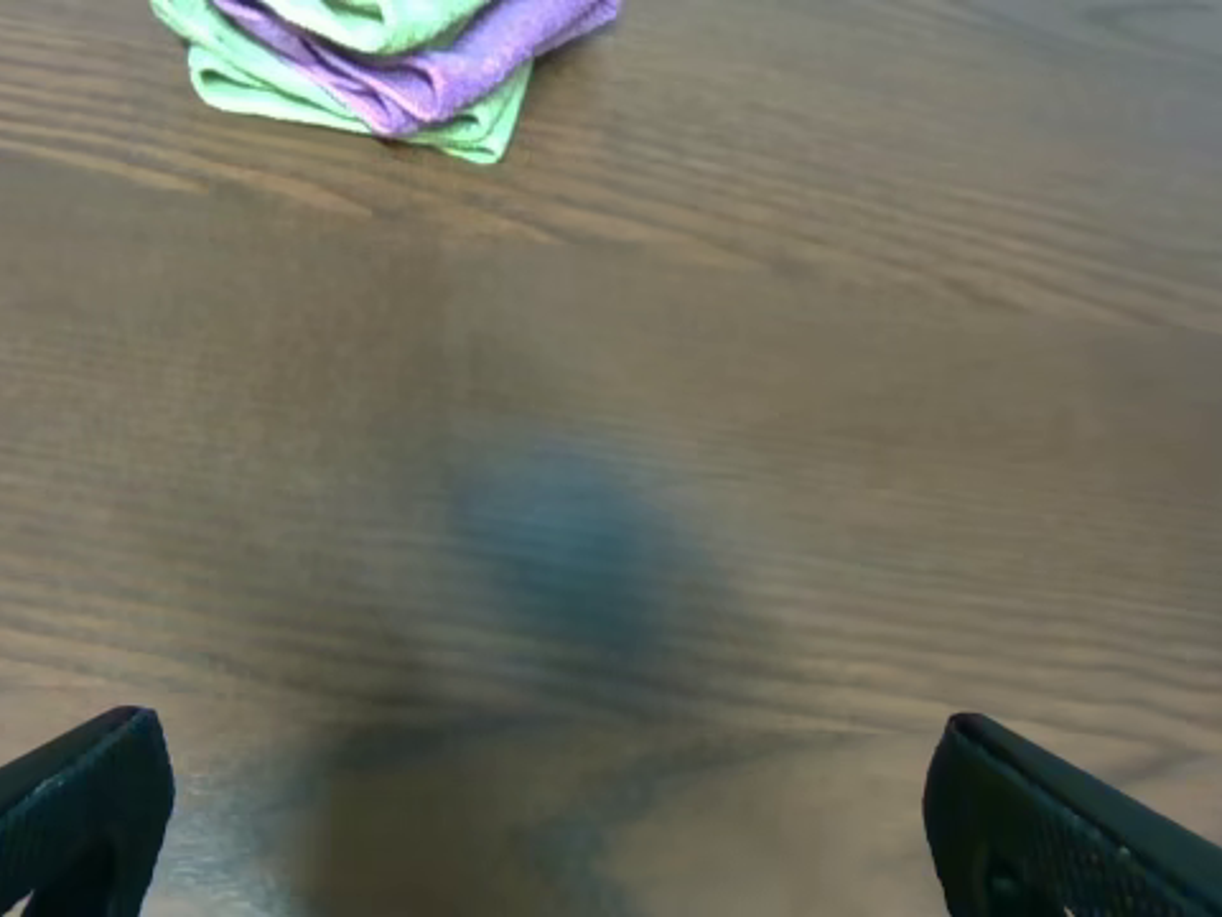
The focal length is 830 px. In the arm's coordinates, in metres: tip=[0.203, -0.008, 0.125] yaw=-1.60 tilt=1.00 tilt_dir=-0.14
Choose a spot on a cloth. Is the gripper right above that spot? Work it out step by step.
Cloth: at (408, 90)
Going straight down, the gripper lands at: (438, 858)
Error right in the picture ≈ -0.032 m
Error up in the picture ≈ 0.242 m
Picture right, in the arm's axes = (cos(yaw), sin(yaw)) = (cos(-1.60), sin(-1.60)) = (-0.029, -1.000)
Picture up, in the arm's axes = (-sin(yaw), cos(yaw)) = (1.000, -0.029)
Move = error right · picture right + error up · picture up = -0.032 · (-0.029, -1.000) + 0.242 · (1.000, -0.029) = (0.243, 0.025) m
Goal = tip + move = (0.203, -0.008) + (0.243, 0.025) = (0.446, 0.017) m
Distance to move = √(0.243² + 0.025²) = 0.244 m
Lined up (within 0.02 m)? 0.244 ≥ 0.02, so no
